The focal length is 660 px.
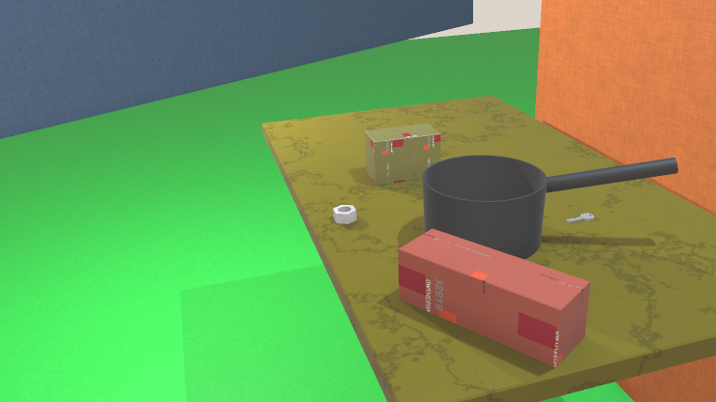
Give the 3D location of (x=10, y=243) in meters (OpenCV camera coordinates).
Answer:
(-1.220, 0.147, 2.365)

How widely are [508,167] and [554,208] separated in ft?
0.379

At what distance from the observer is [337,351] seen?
1692 mm

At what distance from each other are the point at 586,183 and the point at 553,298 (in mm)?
263

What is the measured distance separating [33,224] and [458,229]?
2.118 m

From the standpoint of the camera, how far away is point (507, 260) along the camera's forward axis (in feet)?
2.410

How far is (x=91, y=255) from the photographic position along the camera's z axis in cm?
224.6

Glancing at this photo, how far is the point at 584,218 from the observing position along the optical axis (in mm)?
968

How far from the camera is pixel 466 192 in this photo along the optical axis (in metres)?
0.995

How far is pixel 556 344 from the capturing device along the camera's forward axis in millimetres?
659

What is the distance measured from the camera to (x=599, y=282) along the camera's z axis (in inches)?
31.95

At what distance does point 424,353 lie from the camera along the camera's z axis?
2.312 ft

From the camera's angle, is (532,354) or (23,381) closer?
(532,354)

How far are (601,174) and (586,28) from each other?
672 mm

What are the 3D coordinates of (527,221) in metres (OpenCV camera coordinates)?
(0.222, 0.027, 0.850)

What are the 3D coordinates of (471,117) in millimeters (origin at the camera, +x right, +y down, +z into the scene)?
(256, -188, 1463)

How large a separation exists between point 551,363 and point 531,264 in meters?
0.111

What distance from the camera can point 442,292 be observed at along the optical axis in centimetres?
74.6

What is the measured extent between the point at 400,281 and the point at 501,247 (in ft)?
0.505
